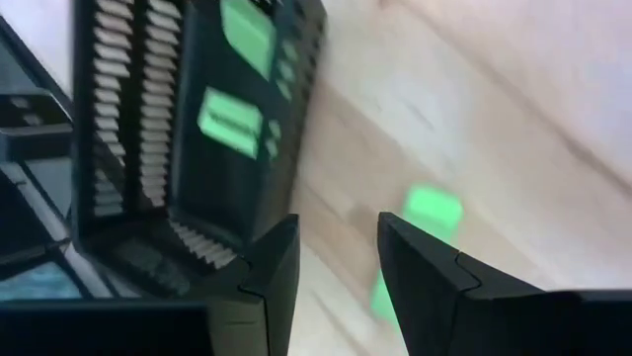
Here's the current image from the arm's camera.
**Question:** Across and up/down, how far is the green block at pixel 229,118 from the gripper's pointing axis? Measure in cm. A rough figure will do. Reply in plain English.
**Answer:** To center the green block at pixel 229,118 on the tool axis, the gripper moves 5 cm left and 3 cm up.

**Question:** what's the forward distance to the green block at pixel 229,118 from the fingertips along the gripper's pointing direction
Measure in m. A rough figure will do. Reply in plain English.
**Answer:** Along the tool axis, the green block at pixel 229,118 sits beyond the tool tip by 0.06 m.

